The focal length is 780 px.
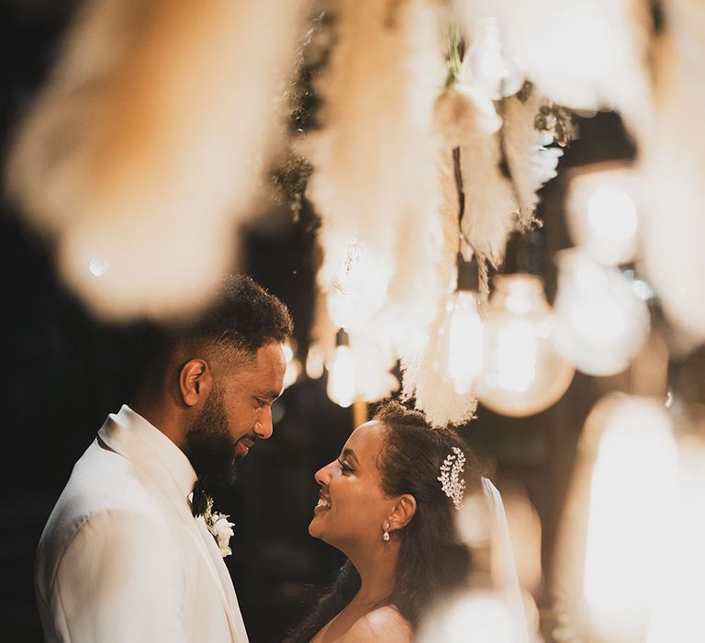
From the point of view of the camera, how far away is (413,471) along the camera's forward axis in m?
2.47

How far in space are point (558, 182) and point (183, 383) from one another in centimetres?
135

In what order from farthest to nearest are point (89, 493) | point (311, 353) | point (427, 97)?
point (311, 353), point (427, 97), point (89, 493)

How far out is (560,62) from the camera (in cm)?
231

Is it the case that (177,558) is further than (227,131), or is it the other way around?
(227,131)

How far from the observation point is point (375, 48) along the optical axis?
7.44 ft

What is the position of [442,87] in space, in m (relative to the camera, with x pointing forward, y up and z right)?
(2.29, 0.69, 0.27)

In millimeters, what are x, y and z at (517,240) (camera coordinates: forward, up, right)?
(2531, 264, 535)

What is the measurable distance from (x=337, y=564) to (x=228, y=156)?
150 cm

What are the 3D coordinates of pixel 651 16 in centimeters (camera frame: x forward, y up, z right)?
(221, 86, 85)

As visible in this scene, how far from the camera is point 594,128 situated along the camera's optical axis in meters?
2.47

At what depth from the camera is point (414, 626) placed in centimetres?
240

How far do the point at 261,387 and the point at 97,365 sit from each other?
3298mm

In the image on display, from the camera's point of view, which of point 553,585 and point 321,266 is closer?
point 321,266

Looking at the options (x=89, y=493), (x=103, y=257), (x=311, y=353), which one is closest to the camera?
(x=89, y=493)

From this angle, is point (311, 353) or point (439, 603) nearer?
point (439, 603)

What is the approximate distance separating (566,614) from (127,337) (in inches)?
84.3

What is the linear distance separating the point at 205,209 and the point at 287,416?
547 cm

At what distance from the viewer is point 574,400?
12.9ft

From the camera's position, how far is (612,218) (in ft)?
8.78

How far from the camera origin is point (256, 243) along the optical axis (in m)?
2.73

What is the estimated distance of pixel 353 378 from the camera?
2.60 m

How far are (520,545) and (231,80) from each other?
3310 mm
